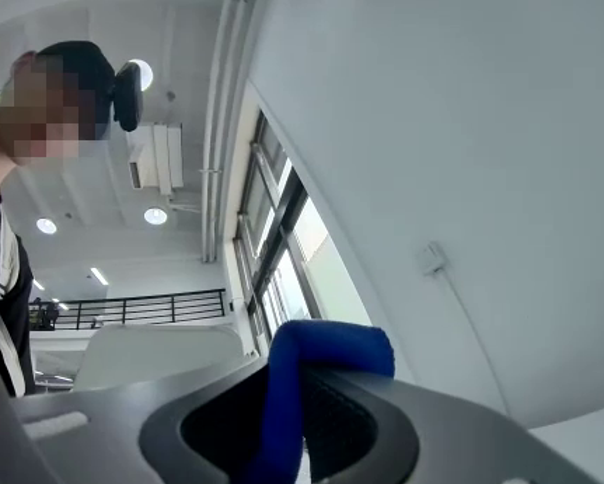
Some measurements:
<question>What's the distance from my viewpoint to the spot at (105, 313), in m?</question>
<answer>Depth: 3.900 metres.</answer>
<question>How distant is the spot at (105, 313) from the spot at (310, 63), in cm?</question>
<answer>Just about 634.6 centimetres.</answer>
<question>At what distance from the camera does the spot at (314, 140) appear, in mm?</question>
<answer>Depth: 1203 millimetres.</answer>
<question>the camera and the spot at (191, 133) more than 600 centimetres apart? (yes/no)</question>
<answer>No.</answer>
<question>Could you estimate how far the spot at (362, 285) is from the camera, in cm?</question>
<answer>I'd estimate 88.4 centimetres.</answer>
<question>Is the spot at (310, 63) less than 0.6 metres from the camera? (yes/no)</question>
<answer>No.</answer>
